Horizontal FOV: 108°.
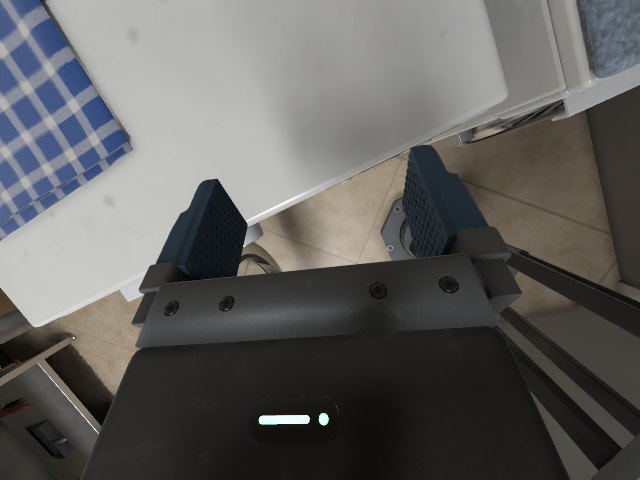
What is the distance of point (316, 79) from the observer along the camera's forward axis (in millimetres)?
201

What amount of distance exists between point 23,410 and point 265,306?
2.372 metres

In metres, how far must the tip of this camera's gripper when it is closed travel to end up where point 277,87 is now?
0.137

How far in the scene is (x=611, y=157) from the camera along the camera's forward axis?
86.7 cm

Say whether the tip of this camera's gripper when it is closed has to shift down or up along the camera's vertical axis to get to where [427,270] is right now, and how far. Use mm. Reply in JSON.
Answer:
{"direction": "down", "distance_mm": 35}

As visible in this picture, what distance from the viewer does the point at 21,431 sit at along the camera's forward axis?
4.692 ft

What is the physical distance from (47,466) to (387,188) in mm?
2674

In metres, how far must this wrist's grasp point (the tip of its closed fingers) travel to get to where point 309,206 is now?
0.969

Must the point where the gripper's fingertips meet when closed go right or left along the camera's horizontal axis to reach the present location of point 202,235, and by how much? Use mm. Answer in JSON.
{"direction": "left", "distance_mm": 49}

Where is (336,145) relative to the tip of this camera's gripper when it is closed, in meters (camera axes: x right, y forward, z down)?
(0.017, 0.085, -0.060)

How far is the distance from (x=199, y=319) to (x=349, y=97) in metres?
0.207

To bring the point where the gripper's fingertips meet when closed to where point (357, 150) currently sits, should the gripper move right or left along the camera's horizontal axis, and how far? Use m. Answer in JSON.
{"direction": "right", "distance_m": 0.036}

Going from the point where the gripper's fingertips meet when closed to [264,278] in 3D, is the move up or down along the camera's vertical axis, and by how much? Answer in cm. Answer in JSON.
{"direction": "down", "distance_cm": 3.8}

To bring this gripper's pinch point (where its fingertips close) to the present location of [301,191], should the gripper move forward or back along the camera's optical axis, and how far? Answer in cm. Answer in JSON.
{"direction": "forward", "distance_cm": 9.9}

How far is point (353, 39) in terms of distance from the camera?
0.626 ft

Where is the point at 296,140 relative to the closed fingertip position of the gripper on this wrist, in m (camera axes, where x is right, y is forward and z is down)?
(-0.019, 0.087, -0.065)

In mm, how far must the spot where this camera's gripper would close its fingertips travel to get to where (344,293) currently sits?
77

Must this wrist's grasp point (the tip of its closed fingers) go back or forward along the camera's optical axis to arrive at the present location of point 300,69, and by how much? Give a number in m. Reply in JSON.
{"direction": "forward", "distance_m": 0.072}

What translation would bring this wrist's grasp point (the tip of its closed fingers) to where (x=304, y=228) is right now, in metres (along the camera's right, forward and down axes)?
(-0.071, 0.989, -0.028)

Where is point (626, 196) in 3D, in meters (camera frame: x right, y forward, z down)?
(1.140, 0.874, -0.162)
